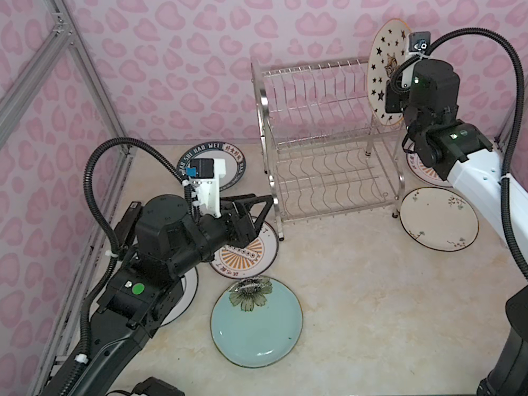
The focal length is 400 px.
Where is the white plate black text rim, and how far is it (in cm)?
(235, 160), 117.2 cm
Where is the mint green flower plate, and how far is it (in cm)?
(255, 322), 85.9 cm
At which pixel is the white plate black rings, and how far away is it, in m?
(190, 282), 0.931 m
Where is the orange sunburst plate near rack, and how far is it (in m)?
(231, 261), 0.967 m
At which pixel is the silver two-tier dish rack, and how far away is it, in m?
(330, 150), 1.139 m
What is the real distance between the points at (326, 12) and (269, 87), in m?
0.267
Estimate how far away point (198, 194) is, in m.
0.598
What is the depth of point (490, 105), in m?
1.177
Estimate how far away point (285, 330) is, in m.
0.851
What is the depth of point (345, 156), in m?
1.127
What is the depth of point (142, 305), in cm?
49.0
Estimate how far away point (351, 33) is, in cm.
98.9
